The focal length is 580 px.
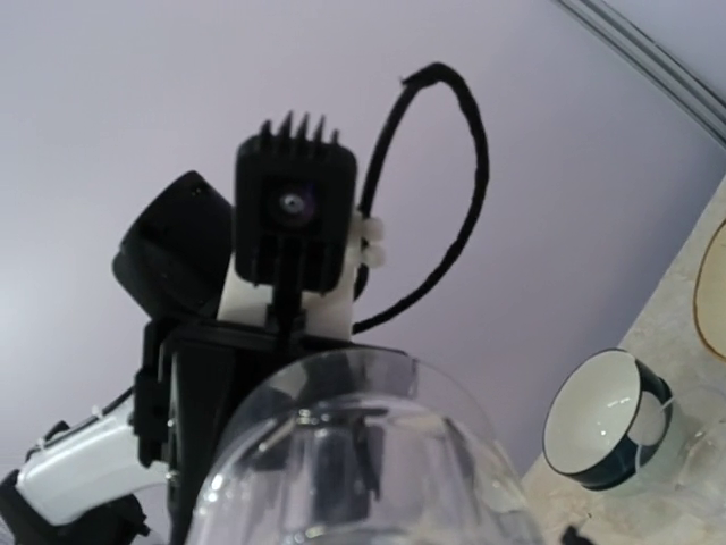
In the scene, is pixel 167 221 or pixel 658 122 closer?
pixel 167 221

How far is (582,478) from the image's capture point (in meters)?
0.422

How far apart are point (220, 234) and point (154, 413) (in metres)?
0.092

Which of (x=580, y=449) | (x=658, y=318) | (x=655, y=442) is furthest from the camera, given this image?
(x=658, y=318)

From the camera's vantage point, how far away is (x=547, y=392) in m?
0.697

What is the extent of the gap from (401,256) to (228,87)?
0.284 meters

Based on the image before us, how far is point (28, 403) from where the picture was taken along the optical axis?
0.668 metres

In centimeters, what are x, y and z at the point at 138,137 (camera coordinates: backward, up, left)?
(-65.2, 16.0, 25.9)

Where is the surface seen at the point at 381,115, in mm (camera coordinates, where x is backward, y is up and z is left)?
(-668, 185, -28)

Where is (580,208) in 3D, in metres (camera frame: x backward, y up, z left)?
(-0.689, 0.080, -0.276)

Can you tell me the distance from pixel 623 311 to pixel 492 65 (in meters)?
0.350

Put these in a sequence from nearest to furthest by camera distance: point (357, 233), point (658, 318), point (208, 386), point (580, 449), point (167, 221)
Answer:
1. point (208, 386)
2. point (357, 233)
3. point (167, 221)
4. point (580, 449)
5. point (658, 318)

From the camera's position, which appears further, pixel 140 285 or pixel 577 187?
pixel 577 187

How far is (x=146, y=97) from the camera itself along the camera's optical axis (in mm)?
650

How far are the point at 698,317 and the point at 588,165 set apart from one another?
315mm

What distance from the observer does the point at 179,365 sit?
7.05 inches

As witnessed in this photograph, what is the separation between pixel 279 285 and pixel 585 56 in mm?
646

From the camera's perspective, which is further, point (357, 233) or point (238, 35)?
point (238, 35)

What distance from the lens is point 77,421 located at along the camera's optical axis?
0.671 m

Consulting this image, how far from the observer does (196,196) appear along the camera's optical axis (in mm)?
271

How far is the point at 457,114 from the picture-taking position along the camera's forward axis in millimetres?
675

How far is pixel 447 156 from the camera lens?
67.6 centimetres

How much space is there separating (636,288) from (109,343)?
2.174 feet
